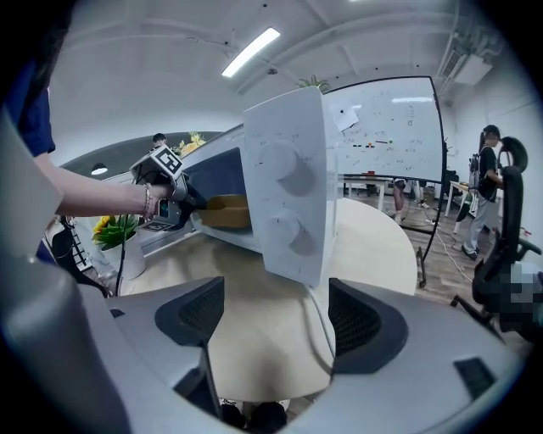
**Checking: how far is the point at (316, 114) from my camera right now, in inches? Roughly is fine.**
4 inches

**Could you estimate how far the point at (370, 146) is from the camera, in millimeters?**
904 millimeters

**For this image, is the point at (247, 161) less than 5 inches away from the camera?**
no

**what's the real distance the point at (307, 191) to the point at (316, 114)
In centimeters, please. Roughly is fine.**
7 centimeters

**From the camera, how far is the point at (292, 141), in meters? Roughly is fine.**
0.12 meters

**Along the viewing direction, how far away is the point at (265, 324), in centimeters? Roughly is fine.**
14 centimeters

